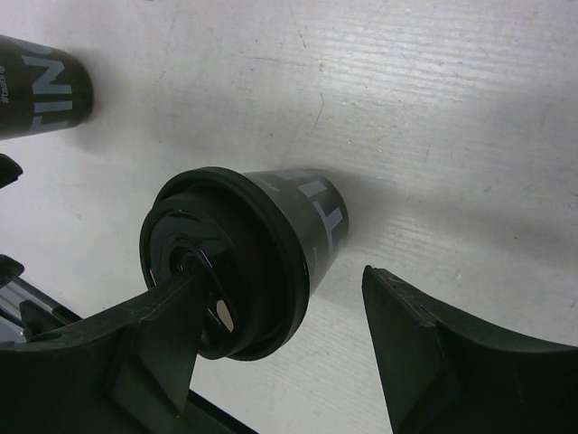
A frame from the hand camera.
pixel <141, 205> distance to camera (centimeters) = 32.0
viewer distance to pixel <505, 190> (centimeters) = 18.1
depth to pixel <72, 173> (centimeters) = 36.0
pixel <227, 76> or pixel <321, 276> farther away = pixel <227, 76>
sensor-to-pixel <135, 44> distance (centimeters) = 27.5
